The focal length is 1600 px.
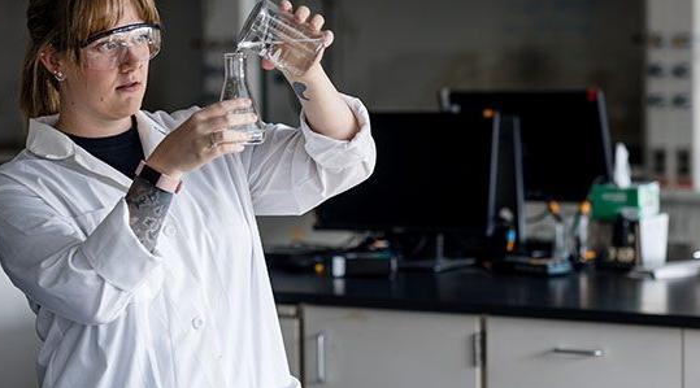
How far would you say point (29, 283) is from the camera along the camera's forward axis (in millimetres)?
2290

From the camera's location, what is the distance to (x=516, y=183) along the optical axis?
13.9 feet

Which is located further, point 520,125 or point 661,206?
point 661,206

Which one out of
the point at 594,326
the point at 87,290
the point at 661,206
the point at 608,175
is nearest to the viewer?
the point at 87,290

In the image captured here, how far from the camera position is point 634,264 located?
4080 millimetres

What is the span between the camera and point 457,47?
22.7ft

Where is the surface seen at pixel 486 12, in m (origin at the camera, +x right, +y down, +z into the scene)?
(0.58, -0.78, 6.85)

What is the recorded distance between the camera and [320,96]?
241 cm

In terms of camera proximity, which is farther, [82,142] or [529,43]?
[529,43]

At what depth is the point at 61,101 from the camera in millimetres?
2526

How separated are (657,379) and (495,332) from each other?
14.8 inches

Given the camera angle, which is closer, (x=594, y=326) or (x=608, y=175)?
(x=594, y=326)

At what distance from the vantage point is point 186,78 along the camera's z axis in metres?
7.52

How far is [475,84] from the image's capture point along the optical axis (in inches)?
271

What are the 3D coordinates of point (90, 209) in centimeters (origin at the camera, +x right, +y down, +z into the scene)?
(-40, 2, 243)

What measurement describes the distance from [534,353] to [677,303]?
1.09 ft

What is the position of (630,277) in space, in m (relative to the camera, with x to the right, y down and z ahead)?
(0.69, 0.21, 3.99)

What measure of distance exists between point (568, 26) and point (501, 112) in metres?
2.34

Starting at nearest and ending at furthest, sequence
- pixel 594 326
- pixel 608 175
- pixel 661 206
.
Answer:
pixel 594 326 < pixel 608 175 < pixel 661 206

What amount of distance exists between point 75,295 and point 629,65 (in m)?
4.69

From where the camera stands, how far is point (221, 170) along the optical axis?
2.53m

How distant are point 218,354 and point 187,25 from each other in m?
5.24

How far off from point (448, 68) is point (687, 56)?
3.96ft
